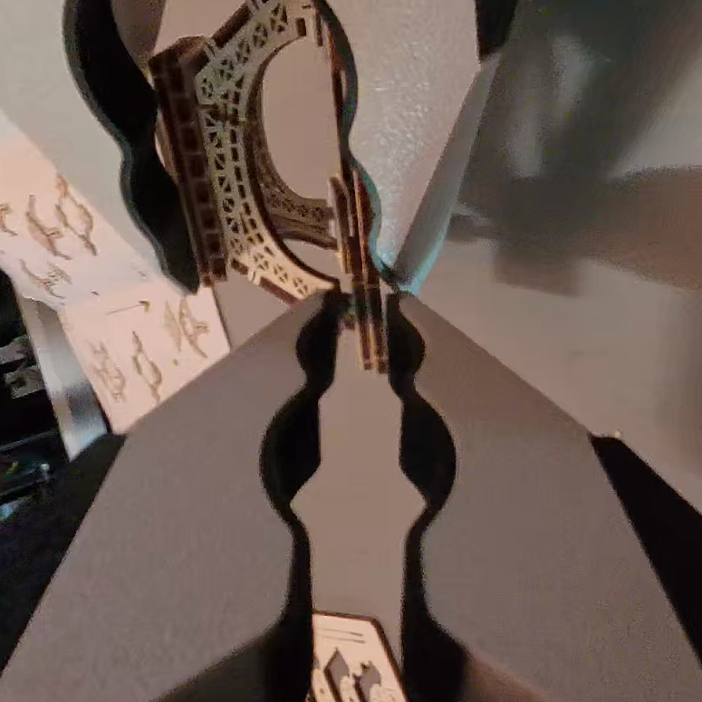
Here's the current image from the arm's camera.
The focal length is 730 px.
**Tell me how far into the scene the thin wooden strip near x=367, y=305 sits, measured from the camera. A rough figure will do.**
About 0.15 metres

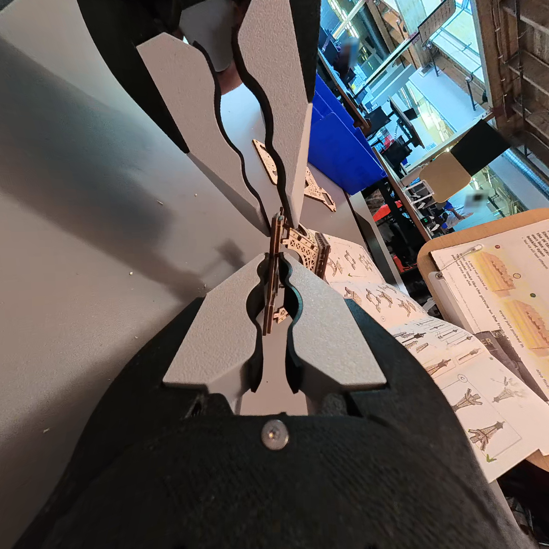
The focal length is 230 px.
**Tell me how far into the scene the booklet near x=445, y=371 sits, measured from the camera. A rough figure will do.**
About 0.28 metres

